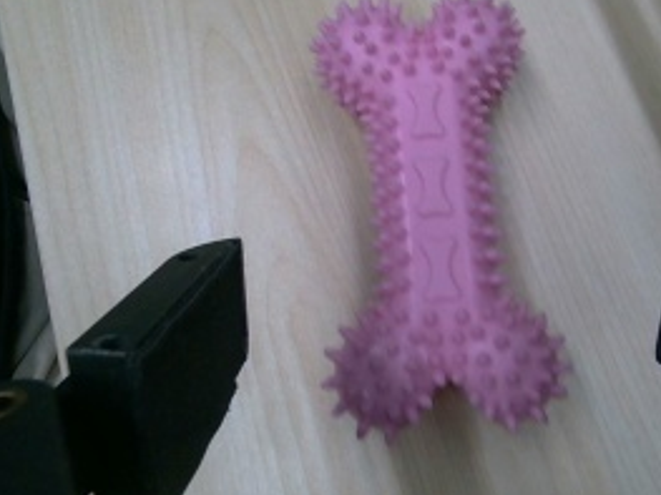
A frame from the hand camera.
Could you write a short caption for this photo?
A pink, spiky bone-shaped toy lies on a pale wooden surface.
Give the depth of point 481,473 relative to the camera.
approximately 14.4 cm
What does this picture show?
It shows a pink bone-shaped toy covered in little spikes, with small bone outlines along its middle, resting on light wood grain with a black gripper finger at the left.
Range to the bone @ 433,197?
approximately 13.3 cm
